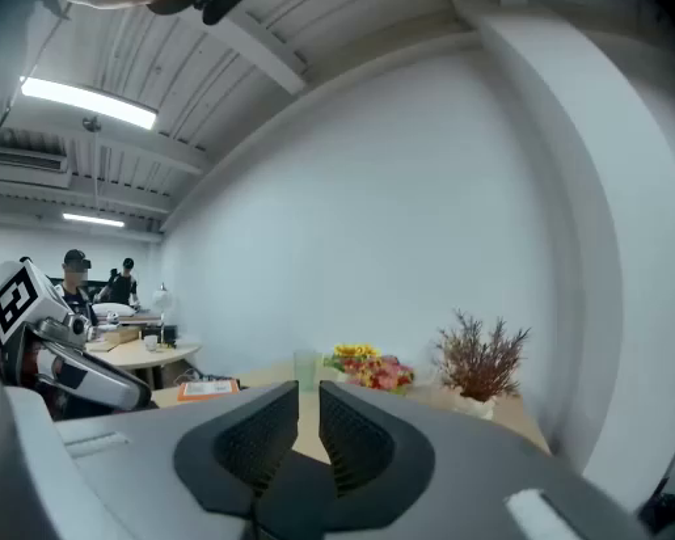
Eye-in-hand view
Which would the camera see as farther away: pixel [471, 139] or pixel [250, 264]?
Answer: Pixel [250, 264].
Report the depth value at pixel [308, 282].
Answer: 1159 millimeters.
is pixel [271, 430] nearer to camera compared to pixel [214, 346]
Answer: Yes.
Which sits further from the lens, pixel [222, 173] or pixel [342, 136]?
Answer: Pixel [222, 173].
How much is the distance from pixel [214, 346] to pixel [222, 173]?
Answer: 1875 millimeters.
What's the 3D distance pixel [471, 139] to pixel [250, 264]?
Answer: 1573 millimeters.
